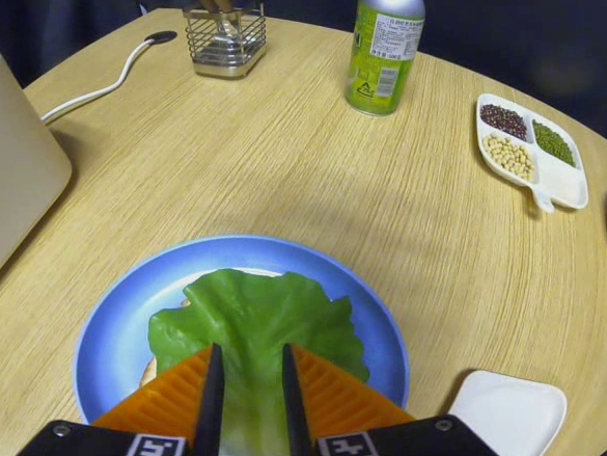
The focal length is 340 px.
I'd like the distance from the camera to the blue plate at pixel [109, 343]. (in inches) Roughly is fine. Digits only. 7
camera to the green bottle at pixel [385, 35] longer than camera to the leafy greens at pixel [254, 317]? yes
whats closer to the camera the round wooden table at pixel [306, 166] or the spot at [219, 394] spot at [219, 394]
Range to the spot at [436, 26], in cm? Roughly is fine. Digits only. 45
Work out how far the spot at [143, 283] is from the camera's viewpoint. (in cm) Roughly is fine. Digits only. 21
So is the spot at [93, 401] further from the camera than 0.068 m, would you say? yes
